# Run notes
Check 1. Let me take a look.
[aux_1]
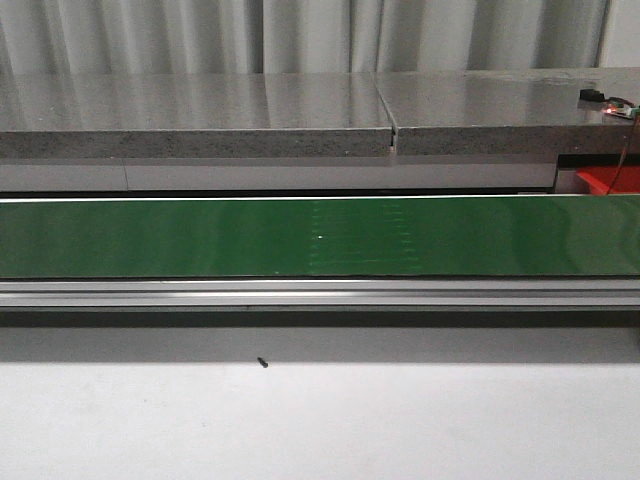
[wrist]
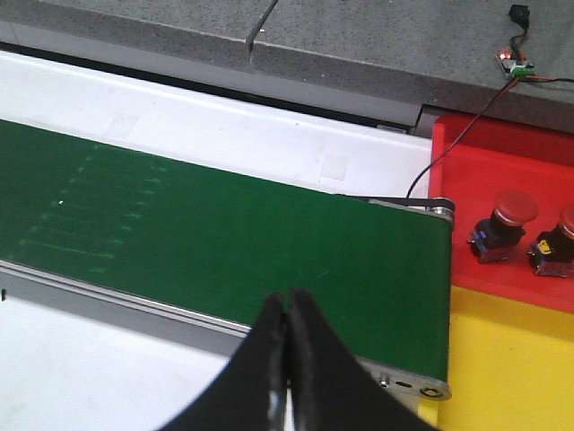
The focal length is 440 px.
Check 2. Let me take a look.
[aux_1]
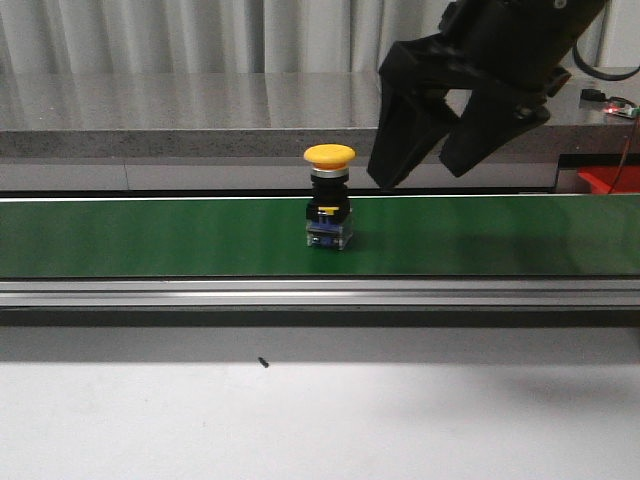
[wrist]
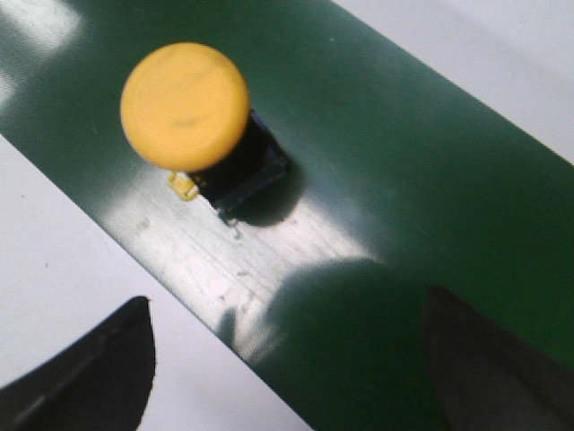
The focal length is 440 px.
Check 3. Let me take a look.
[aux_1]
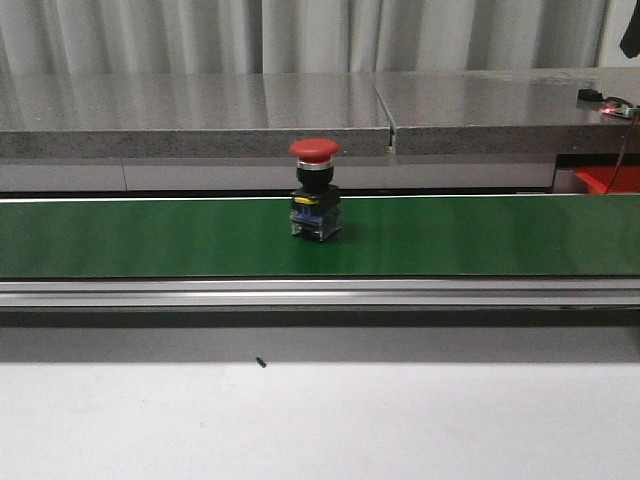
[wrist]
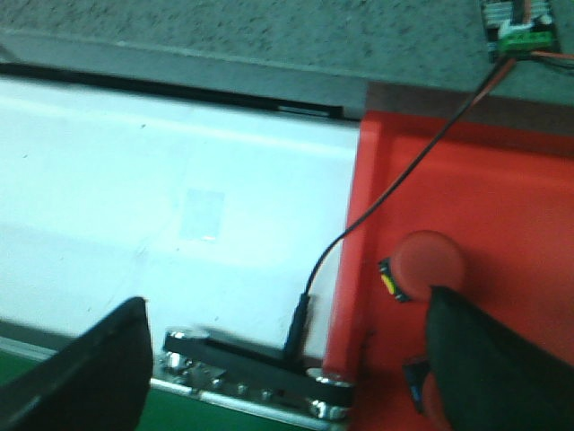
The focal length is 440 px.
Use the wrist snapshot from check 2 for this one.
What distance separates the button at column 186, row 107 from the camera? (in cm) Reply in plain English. The distance from the camera to the button at column 186, row 107 comes out to 11.3 centimetres.
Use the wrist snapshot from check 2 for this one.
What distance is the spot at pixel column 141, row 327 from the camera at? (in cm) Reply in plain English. The distance from the camera to the spot at pixel column 141, row 327 is 10.3 centimetres.
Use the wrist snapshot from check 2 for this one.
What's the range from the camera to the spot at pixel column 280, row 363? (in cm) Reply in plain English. The depth of the spot at pixel column 280, row 363 is 18.0 centimetres.
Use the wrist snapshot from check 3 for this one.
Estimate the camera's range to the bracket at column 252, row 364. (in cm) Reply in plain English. The estimated depth of the bracket at column 252, row 364 from the camera is 24.7 centimetres.
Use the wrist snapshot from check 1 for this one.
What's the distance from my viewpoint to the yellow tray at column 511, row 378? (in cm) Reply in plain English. The camera sees the yellow tray at column 511, row 378 at a depth of 37.6 centimetres.
